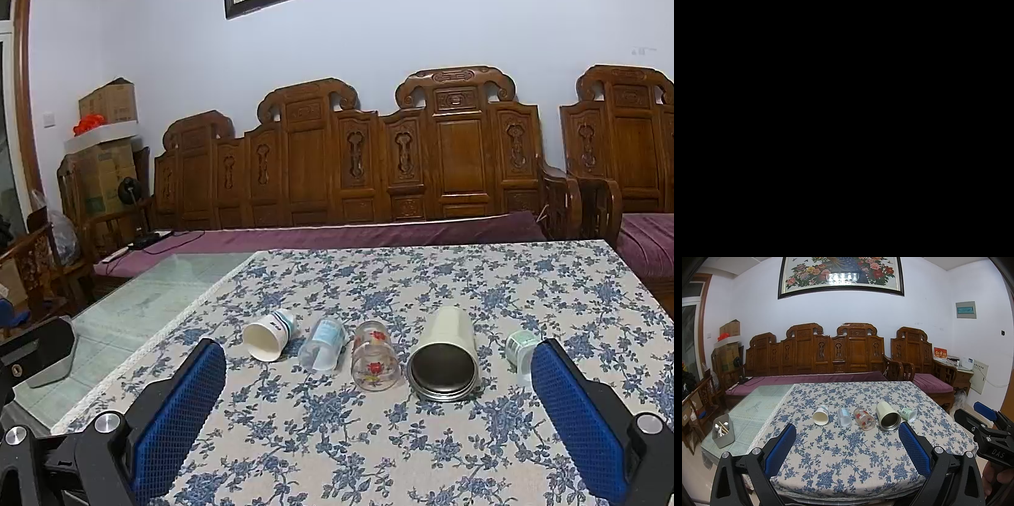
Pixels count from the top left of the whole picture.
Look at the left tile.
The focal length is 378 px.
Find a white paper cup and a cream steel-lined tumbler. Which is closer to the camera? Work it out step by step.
White paper cup: at (270, 334), depth ≈ 56.1 cm
Cream steel-lined tumbler: at (446, 353), depth ≈ 44.4 cm
Comparison: 44.4 < 56.1
Closer to the camera: cream steel-lined tumbler
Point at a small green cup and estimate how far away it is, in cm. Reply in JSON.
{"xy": [521, 347], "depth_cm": 46.2}
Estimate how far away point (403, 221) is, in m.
1.631
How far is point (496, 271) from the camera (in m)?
0.801
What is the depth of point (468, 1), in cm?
140.3
